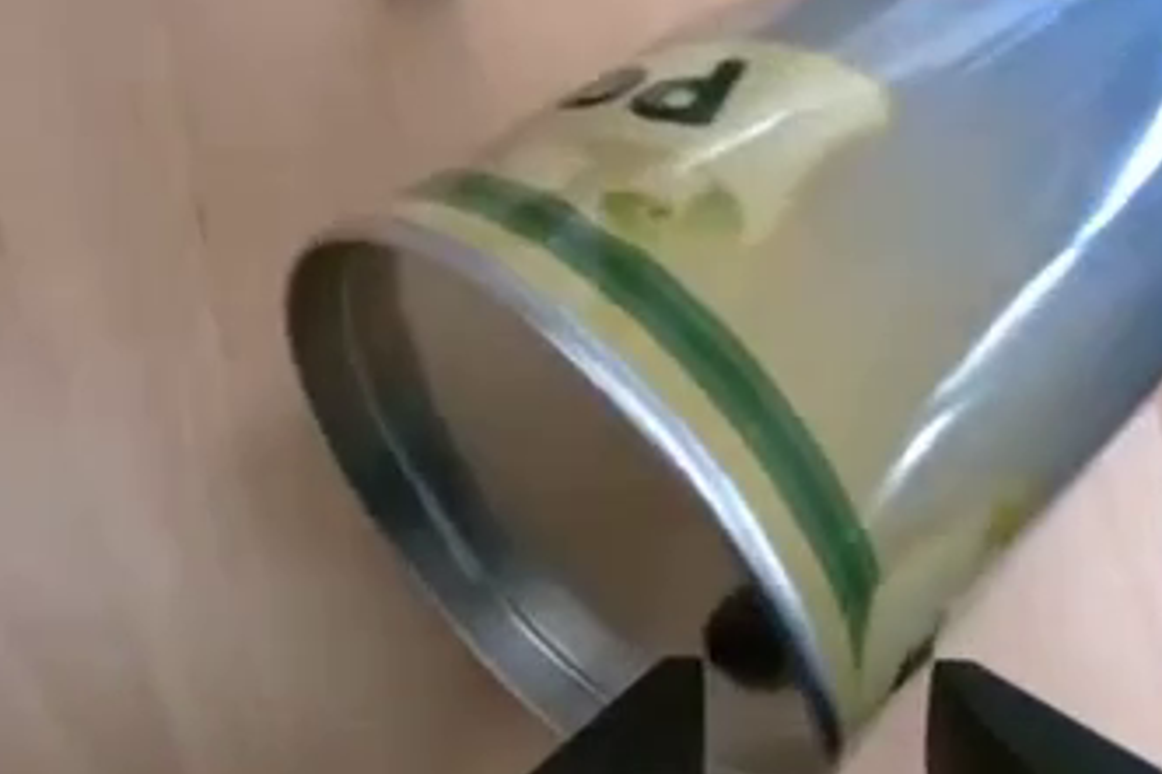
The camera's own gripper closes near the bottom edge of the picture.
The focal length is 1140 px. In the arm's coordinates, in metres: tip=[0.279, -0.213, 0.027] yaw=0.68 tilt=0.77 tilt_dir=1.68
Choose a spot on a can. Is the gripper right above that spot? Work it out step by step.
Can: at (729, 351)
Spot straight below the gripper: (642, 762)
Offset right in the picture: about -0.023 m (as if seen from straight overhead; perspective puts the point's pixel right of the landing spot)
Offset up in the picture: about 0.025 m
Picture right, in the arm's axes = (cos(yaw), sin(yaw)) = (cos(0.68), sin(0.68)) = (0.778, 0.629)
Picture up, in the arm's axes = (-sin(yaw), cos(yaw)) = (-0.629, 0.778)
Move = offset right * picture right + offset up * picture up = -0.023 * (0.778, 0.629) + 0.025 * (-0.629, 0.778) = (-0.034, 0.005) m
Goal = tip + move = (0.279, -0.213) + (-0.034, 0.005) = (0.245, -0.208) m
Distance to move = sqrt((-0.034)^2 + 0.005^2) = 0.034 m
Lined up (within 0.02 m)? 0.034 >= 0.02, so no
